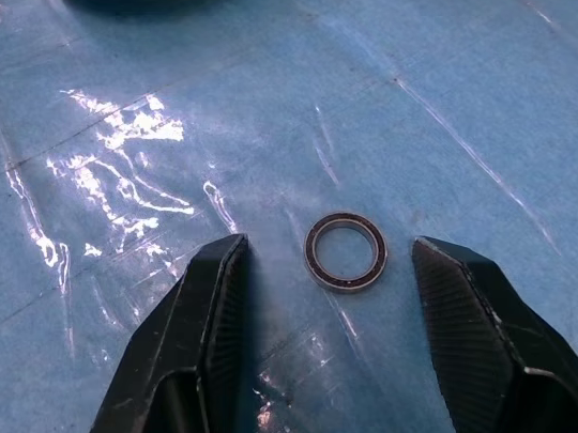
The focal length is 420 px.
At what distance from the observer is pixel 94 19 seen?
0.143 m

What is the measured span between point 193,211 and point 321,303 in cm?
4.1

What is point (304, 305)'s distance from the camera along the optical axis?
10.2 centimetres

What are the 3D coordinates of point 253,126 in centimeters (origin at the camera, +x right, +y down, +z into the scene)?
(-1.1, -2.7, 12.4)

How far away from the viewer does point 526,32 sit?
14.3cm

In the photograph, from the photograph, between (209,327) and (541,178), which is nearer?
(209,327)

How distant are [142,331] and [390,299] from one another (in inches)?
2.32

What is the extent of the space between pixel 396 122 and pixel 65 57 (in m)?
0.109

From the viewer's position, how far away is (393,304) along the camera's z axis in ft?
0.335

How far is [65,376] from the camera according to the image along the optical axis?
9.5 centimetres

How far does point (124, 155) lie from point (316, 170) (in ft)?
0.181

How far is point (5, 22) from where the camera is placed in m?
0.141

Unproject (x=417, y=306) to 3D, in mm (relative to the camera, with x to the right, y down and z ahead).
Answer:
(31, 22, 102)

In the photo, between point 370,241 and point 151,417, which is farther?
point 370,241

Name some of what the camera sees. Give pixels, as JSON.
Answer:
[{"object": "small dark ring", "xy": [345, 251]}]

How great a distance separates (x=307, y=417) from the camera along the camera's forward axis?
0.091 meters

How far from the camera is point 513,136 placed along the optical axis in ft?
0.411

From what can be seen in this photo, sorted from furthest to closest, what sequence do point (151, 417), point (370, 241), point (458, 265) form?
point (370, 241)
point (458, 265)
point (151, 417)
